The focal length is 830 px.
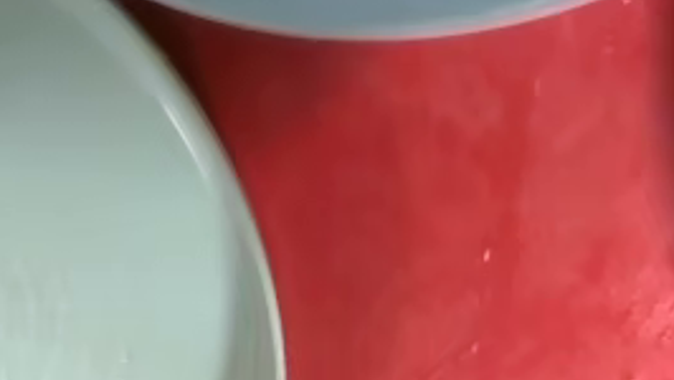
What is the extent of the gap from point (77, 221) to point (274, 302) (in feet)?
0.146

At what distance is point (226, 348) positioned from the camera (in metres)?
0.169

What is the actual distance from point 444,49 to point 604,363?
6.6 cm

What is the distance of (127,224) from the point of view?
166 mm

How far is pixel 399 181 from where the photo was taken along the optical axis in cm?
15.5

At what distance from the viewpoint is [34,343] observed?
180mm

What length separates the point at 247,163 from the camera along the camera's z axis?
0.160 m

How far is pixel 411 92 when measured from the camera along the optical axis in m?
0.149

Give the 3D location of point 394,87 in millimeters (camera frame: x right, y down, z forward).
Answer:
(10, -19, 149)

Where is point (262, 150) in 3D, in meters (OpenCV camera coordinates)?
(-0.015, -0.008, 0.159)

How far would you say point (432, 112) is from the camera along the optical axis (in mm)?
149

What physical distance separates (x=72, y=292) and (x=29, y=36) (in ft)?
0.178

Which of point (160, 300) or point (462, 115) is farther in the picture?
point (160, 300)

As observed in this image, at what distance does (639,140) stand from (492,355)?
0.164ft

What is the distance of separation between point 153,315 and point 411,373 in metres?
0.054

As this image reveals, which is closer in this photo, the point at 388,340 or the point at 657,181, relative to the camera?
the point at 657,181

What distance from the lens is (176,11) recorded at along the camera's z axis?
15.4 cm

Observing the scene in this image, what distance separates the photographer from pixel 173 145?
0.158 m

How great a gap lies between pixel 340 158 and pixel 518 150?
0.107 ft

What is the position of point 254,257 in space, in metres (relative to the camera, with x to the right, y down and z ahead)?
(-0.016, 0.013, 0.160)

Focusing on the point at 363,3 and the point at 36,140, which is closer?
the point at 363,3
